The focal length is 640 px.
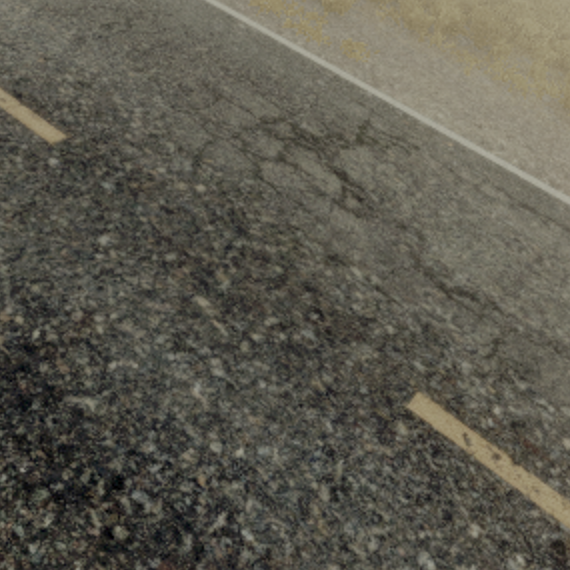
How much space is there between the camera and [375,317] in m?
5.45

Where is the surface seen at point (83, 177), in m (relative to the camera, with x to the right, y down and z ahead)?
(-1.80, -1.03, 6.10)

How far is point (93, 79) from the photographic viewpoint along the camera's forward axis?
715cm

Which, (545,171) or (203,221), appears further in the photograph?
(545,171)

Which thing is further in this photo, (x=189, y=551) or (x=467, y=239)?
(x=467, y=239)

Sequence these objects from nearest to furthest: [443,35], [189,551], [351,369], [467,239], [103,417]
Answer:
[189,551]
[103,417]
[351,369]
[467,239]
[443,35]

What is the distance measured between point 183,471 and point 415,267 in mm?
2638

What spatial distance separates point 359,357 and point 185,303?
1.43 m

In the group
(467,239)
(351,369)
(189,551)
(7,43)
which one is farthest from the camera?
(7,43)

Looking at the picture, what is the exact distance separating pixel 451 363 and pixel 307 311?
4.07ft

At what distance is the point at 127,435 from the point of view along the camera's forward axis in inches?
182

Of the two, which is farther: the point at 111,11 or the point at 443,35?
the point at 443,35

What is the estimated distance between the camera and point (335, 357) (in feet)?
16.9

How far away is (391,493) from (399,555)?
0.37 meters

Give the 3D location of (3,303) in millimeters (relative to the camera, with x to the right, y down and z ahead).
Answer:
(-2003, 66, 5161)

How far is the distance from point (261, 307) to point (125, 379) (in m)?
1.13

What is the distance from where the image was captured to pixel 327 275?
569 centimetres

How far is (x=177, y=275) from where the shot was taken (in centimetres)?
550

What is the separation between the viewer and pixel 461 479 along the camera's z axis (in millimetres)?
4622

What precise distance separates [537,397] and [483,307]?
0.92 metres

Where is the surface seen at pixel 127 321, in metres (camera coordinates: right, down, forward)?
(-1.14, 0.21, 5.17)

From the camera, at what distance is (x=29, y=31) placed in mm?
7609

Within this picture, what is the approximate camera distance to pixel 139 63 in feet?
24.6
